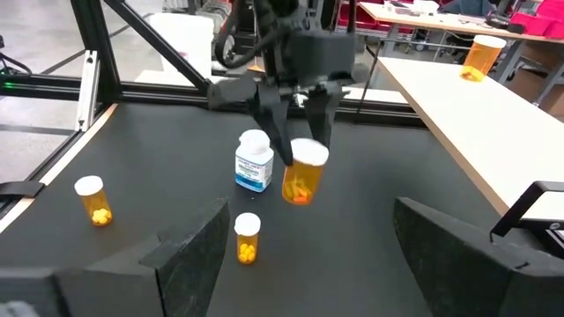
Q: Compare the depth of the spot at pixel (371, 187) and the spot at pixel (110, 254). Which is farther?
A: The spot at pixel (371, 187).
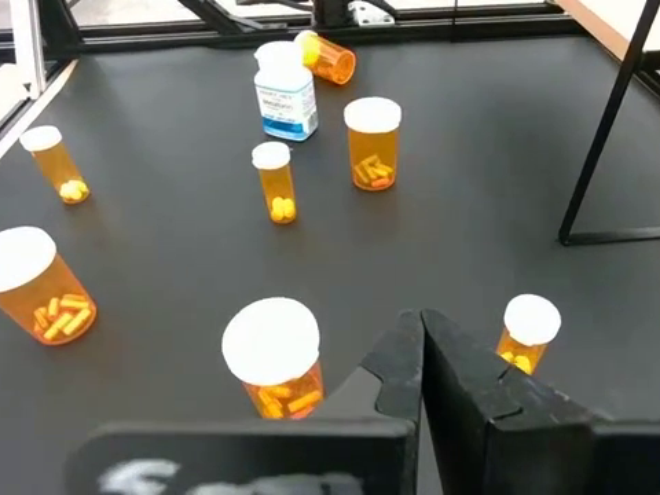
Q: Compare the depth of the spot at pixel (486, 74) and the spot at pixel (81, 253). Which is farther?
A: The spot at pixel (486, 74).
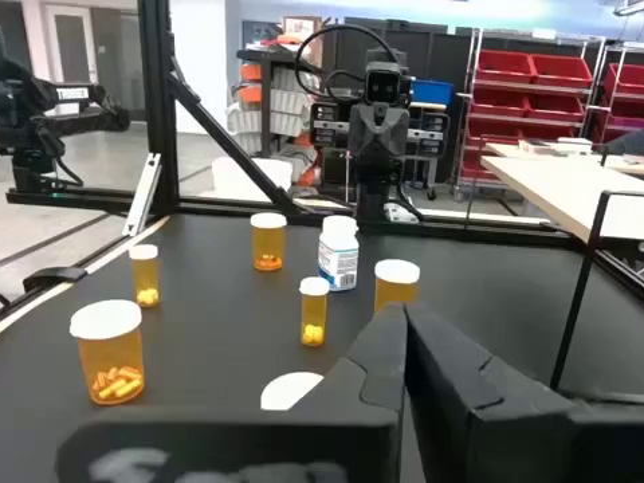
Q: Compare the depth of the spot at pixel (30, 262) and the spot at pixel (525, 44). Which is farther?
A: The spot at pixel (525, 44).
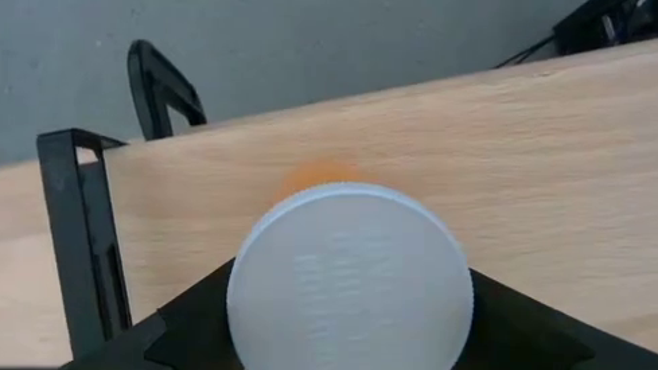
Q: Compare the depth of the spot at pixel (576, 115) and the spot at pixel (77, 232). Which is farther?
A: The spot at pixel (576, 115).
